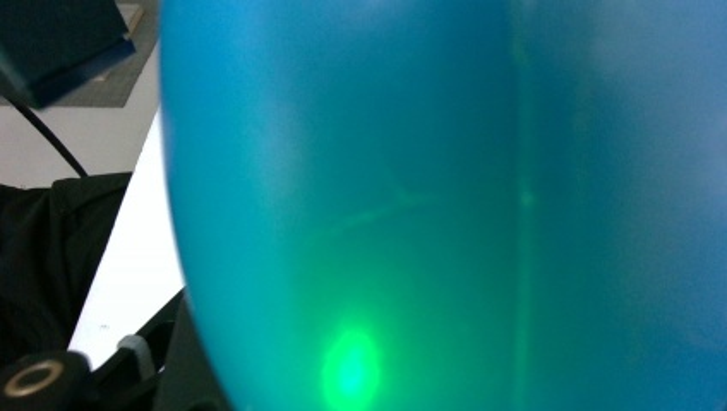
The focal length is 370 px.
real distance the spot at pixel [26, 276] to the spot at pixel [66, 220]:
4.9 centimetres
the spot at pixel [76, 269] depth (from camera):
28.2 centimetres
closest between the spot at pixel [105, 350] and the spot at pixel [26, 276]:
the spot at pixel [105, 350]
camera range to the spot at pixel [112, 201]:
28.9 centimetres
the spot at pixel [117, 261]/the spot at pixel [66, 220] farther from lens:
the spot at pixel [66, 220]
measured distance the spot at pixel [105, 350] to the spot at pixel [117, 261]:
5.4 centimetres
